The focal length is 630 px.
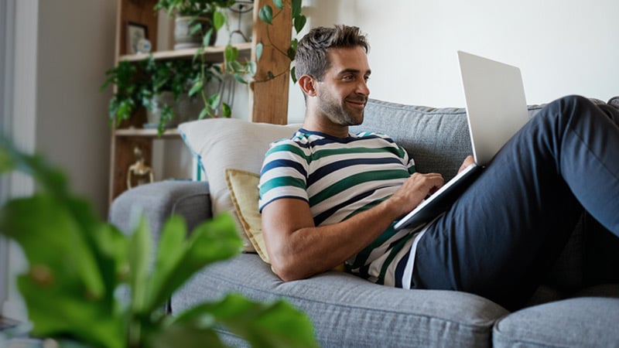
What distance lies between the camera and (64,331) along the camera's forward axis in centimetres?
34

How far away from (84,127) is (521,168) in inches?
93.2

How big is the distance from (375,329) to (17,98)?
2.28 metres

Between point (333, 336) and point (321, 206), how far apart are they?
1.39 feet

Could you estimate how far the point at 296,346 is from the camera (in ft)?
1.21

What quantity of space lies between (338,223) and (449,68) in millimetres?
1135

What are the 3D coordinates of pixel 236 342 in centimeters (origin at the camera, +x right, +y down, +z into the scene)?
(-15, 35, 131)

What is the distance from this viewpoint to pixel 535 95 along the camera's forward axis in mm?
2123

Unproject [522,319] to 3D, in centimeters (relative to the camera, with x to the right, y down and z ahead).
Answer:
(35, 24, 103)

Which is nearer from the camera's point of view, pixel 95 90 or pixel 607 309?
pixel 607 309

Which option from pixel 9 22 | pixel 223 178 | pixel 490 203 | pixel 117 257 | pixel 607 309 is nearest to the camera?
pixel 117 257

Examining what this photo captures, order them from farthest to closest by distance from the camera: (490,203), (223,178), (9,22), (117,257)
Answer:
(9,22) > (223,178) > (490,203) > (117,257)

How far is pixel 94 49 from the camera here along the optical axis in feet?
10.0

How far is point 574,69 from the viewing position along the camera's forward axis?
2.04 m

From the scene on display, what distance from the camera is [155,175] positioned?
10.4 feet

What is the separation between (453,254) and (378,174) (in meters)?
0.37

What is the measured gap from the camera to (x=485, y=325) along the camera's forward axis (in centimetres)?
104

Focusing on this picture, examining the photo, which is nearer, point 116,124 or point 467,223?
point 467,223

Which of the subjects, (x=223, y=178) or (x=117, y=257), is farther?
(x=223, y=178)

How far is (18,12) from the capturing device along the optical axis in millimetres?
2809

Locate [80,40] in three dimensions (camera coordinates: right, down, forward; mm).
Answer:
(-1087, -633, 2990)

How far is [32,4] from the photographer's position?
2789 millimetres

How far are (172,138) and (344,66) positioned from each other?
1.54 meters
